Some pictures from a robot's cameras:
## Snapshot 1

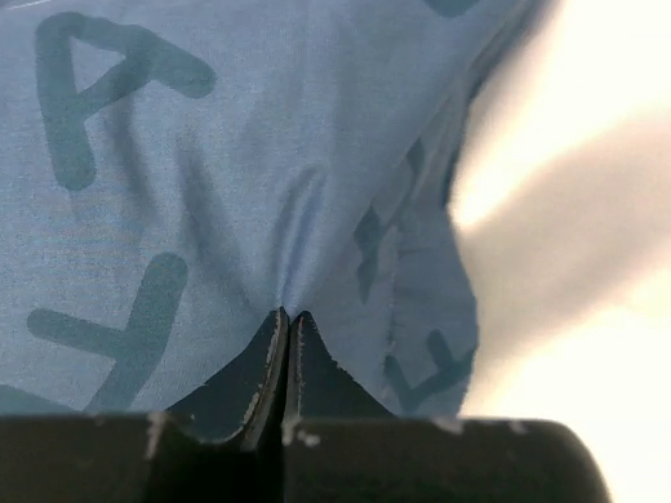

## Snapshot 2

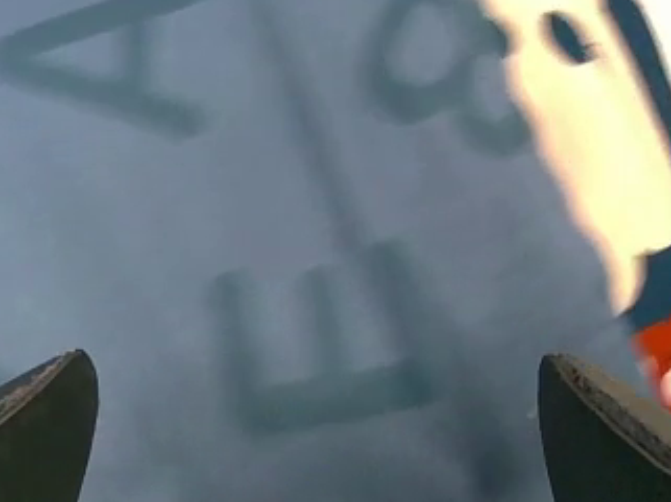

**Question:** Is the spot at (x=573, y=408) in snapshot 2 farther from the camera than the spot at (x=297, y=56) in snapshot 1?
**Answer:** No.

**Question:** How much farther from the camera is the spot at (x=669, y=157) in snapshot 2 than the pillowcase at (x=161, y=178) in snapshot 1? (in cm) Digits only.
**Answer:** 5.2

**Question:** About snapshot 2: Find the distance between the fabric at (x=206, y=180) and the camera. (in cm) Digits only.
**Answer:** 22.3

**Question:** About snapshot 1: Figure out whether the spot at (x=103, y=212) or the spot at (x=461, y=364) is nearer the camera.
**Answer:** spot at (x=103, y=212)

